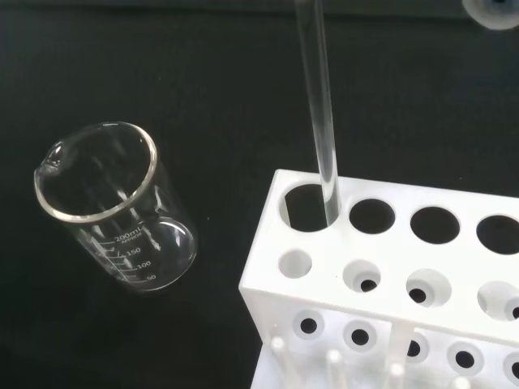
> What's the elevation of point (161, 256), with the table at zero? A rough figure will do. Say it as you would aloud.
Thirty-six millimetres.
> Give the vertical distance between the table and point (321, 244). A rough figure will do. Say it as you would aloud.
Ninety-one millimetres.
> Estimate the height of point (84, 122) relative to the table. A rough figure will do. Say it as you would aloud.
Zero millimetres.
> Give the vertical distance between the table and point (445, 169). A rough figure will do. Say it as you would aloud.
Zero millimetres.
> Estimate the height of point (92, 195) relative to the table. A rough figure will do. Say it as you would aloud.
Fifty-nine millimetres.
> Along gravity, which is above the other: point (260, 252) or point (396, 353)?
Point (260, 252).
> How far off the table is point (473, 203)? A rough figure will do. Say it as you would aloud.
Ninety millimetres.
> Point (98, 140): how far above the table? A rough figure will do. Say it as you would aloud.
Eighty-nine millimetres.
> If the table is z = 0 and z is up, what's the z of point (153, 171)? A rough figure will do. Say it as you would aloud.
Ninety-nine millimetres.
